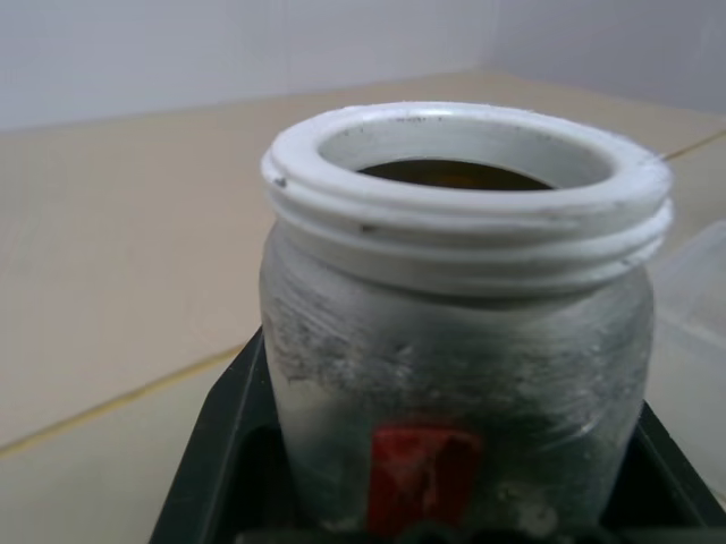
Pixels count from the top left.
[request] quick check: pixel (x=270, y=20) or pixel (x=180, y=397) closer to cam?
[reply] pixel (x=180, y=397)
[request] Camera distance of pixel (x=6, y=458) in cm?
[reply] 12.8 cm
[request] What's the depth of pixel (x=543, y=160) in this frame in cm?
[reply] 6.3 cm
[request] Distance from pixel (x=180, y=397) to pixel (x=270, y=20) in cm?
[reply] 47.9 cm
